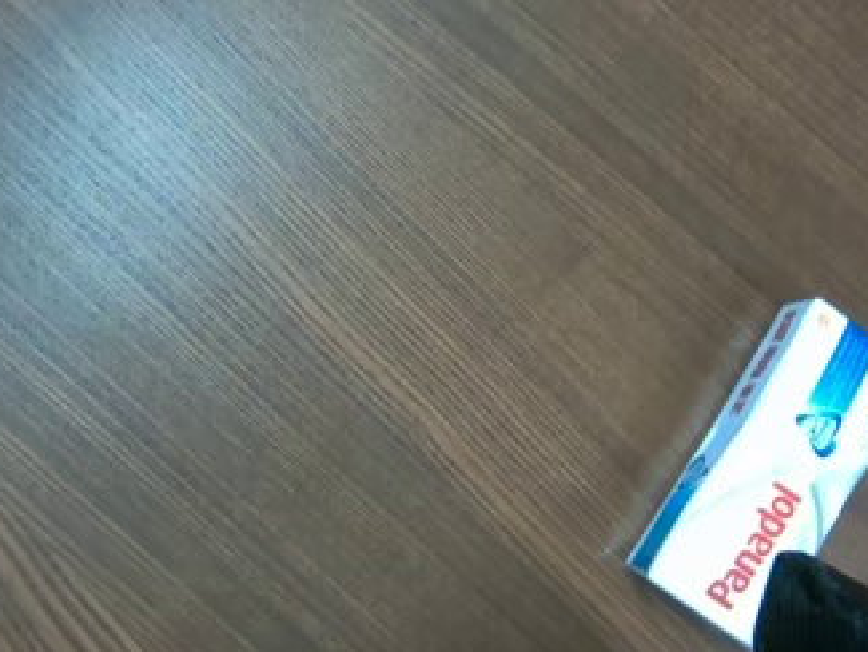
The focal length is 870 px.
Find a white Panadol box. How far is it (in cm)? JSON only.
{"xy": [829, 386], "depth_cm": 31.0}
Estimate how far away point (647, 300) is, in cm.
33.8
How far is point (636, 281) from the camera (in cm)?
33.9
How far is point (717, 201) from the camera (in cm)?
34.6
